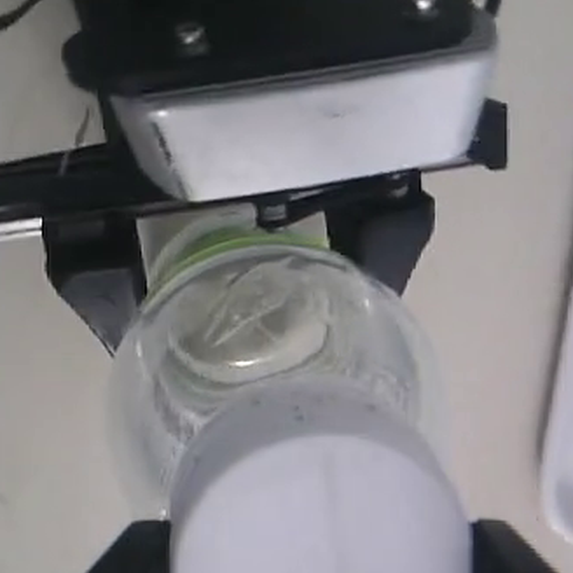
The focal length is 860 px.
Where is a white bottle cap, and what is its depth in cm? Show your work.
Position in the image: (322, 530)
Opposite edges: (173, 547), (470, 547)
Apparent span = 470 - 173 = 297 px
True span ≈ 3.6 cm
Depth = focal length * true span / apparent span = 860 * 3.6 / 297 = 10.4 cm
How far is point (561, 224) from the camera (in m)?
0.378
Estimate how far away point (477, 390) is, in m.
0.381
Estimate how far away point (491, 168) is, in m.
0.272
